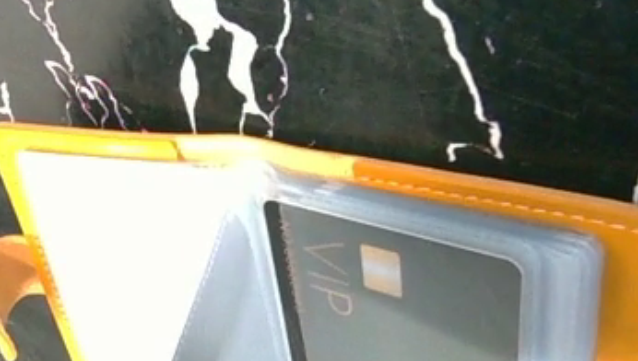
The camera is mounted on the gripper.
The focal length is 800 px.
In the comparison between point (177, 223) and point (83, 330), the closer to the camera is point (177, 223).
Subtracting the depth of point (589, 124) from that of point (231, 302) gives 3.5 cm.
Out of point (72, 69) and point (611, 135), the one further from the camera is point (72, 69).
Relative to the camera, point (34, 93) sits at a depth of 20.3 cm.
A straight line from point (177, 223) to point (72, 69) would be 4.6 cm long.
